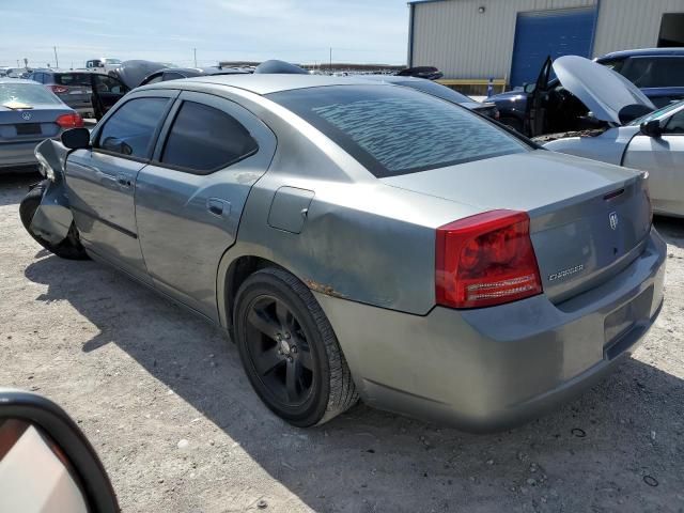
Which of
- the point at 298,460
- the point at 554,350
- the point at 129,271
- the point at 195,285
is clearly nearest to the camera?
the point at 554,350

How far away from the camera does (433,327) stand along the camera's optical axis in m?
1.88

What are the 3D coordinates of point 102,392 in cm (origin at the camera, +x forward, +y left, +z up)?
(292, 128, -73)

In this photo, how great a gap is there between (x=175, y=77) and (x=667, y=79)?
28.2 feet

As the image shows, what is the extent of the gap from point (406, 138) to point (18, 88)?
810 cm

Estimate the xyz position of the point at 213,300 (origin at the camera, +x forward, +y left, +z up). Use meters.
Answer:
(2.88, 0.68, -0.23)

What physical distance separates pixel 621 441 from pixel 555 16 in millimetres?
23684

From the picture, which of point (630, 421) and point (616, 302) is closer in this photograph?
point (616, 302)

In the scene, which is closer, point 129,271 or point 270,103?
point 270,103

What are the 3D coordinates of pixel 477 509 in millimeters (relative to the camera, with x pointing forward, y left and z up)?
(2098, -518, -969)

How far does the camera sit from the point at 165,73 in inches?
426

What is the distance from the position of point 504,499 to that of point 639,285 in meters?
1.04

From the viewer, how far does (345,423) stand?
2633mm

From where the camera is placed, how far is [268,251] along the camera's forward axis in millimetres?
2389

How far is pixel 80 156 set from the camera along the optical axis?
4020mm

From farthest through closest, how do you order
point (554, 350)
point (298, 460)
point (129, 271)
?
point (129, 271)
point (298, 460)
point (554, 350)

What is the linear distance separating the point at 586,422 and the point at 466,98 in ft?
21.6

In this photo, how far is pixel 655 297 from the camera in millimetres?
2527

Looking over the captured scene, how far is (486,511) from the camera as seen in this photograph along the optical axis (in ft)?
6.84

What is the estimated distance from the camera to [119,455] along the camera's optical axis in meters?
2.45

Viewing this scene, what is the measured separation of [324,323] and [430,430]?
80 centimetres

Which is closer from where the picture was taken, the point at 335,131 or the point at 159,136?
the point at 335,131

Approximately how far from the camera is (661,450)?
2387 mm
